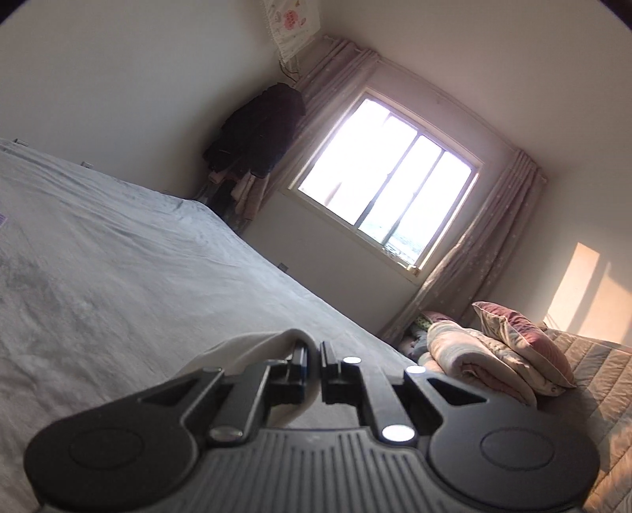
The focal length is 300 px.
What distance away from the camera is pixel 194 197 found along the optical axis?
240.0cm

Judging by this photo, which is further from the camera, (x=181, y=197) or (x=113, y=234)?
(x=181, y=197)

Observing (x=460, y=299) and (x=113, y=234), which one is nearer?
(x=113, y=234)

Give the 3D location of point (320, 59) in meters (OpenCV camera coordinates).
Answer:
(0.085, -2.146, 2.316)

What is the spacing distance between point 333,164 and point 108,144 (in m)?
1.96

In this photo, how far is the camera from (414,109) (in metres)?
2.37

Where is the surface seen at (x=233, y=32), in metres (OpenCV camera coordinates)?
(-0.511, -1.607, 1.380)

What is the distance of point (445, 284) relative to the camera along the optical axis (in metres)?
2.25

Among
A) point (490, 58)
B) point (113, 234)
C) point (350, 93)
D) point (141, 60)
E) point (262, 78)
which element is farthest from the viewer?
point (350, 93)

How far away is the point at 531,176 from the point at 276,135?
2398 millimetres

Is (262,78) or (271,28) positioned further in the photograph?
(262,78)

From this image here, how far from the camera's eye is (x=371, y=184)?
8.519ft

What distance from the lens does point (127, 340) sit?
0.993 feet

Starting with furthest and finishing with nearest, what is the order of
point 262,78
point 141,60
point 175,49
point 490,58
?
point 262,78
point 490,58
point 175,49
point 141,60

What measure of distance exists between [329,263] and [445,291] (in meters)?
1.02

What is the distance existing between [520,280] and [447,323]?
120.7 cm

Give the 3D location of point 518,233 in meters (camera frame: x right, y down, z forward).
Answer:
(1.907, -0.416, 2.215)

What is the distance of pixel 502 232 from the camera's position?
2220 mm

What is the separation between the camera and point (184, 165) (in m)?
2.04

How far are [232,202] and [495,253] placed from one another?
233.5cm

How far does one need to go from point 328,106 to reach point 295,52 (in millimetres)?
600

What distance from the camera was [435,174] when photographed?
8.284 ft

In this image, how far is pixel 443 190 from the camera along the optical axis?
2524mm
